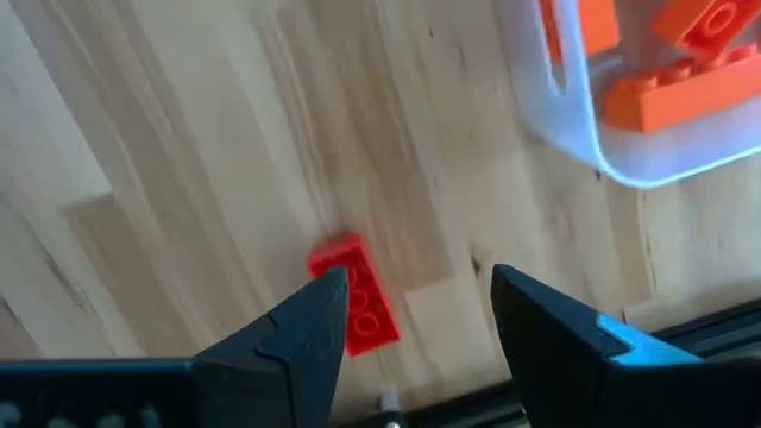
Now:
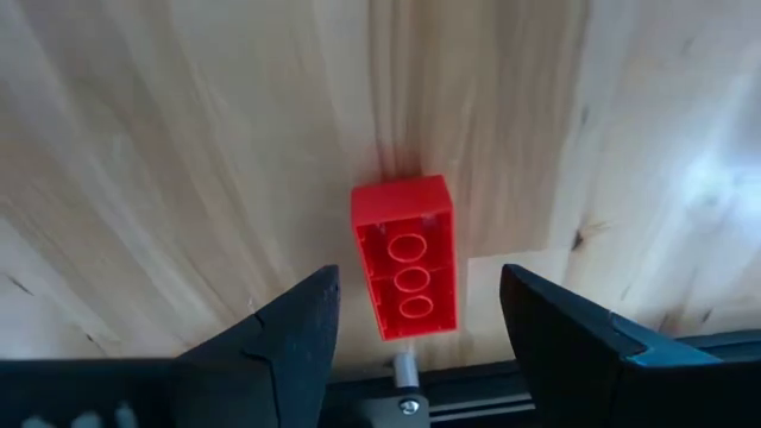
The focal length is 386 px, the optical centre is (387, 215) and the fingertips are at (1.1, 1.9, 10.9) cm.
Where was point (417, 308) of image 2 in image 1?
[367, 325]
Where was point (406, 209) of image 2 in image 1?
[340, 249]
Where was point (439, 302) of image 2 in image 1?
[380, 316]
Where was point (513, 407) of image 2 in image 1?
[495, 424]
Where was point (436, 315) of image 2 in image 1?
[382, 330]
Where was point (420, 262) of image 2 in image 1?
[357, 286]
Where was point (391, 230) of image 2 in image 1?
[334, 263]
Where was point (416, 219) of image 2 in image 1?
[347, 253]
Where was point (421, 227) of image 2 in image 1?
[351, 260]
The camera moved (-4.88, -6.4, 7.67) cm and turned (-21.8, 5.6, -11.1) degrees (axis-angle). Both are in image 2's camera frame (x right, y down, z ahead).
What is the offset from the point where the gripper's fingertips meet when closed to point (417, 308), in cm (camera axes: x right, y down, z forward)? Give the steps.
In image 1: (367, 325)
Lens distortion: small
With the camera's turn undone = (367, 325) rotated by (21.8, -5.6, 11.1) degrees = (324, 167)
Disparity in y = 167 - 308 = -141 px
Pixels from centre = 167 - 215 = -48 px
Depth = (focal length * move down - pixels from centre * move ahead) / disparity = (386 * (-6.4) - (-48) * 7.67) / (-141) = (-2470.4 - (-368.16)) / (-141) = -2102.24 / (-141) = 14.9 cm
Right of the camera = (x - centre x) * depth / focal length = (417 - 387) * 14.9 / 386 = 1.2 cm
Down from the camera = (y - centre y) * depth / focal length = (308 - 215) * 14.9 / 386 = 3.6 cm
Offset = (right, down, depth) - fingertips = (1.2, 3.6, 14.9) - (1.1, 1.9, 10.9) = (0.1, 1.7, 4.0) cm
Between the fingers? no
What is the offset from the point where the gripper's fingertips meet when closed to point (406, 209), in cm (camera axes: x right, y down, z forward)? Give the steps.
In image 1: (340, 249)
Lens distortion: small
With the camera's turn undone = (340, 249) rotated by (21.8, -5.6, 11.1) degrees = (307, 84)
Disparity in y = 84 - 209 = -125 px
Pixels from centre = 84 - 215 = -131 px
Depth = (focal length * move down - pixels from centre * move ahead) / disparity = (386 * (-6.4) - (-131) * 7.67) / (-125) = (-2470.4 - (-1004.77)) / (-125) = -1465.63 / (-125) = 11.7 cm
Right of the camera = (x - centre x) * depth / focal length = (406 - 387) * 11.7 / 386 = 0.6 cm
Down from the camera = (y - centre y) * depth / focal length = (209 - 215) * 11.7 / 386 = -0.2 cm
Offset = (right, down, depth) - fingertips = (0.6, -0.2, 11.7) - (1.1, 1.9, 10.9) = (-0.5, -2.1, 0.8) cm
Between the fingers? no
